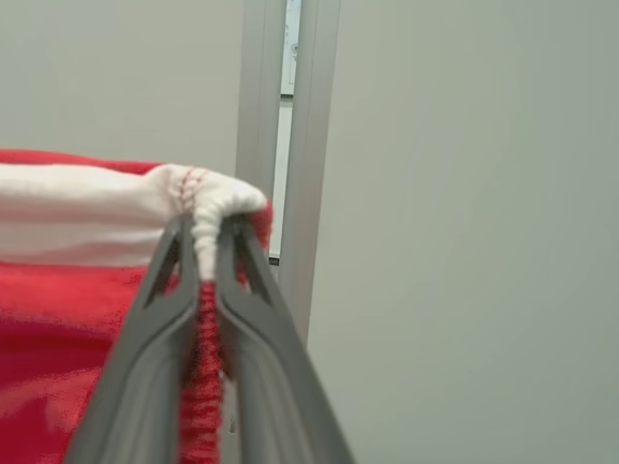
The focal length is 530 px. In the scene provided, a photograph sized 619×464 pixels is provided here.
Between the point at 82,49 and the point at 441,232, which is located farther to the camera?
the point at 441,232

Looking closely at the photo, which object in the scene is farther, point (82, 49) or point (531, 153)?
point (531, 153)

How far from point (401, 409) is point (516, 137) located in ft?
0.874

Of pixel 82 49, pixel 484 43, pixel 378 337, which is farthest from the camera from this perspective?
pixel 378 337

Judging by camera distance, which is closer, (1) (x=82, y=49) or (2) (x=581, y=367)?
(1) (x=82, y=49)

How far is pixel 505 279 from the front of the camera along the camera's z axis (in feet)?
1.691

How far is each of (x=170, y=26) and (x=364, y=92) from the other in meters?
0.176

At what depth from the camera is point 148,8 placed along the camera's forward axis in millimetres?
422

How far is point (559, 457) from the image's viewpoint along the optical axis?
546 mm

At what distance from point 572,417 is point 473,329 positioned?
0.374ft

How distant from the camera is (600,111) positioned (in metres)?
0.486

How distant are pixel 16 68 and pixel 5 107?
38mm

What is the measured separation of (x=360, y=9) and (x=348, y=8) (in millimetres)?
11

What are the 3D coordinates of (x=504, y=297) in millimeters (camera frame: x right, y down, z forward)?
(166, 56, 519)

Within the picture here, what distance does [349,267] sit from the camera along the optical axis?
0.513 m

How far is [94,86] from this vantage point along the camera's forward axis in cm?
43.3

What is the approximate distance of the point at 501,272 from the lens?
51.5 cm

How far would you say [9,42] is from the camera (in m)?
0.421

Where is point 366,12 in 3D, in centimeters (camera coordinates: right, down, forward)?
(4.8, -18.5, 45.3)

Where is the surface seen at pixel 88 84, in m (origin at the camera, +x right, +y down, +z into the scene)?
(-0.192, -0.130, 0.433)

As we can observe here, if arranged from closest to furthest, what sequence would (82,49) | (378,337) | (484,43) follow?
(82,49), (484,43), (378,337)

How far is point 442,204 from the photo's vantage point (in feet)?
1.648

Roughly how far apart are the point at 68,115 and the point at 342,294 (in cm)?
30.2
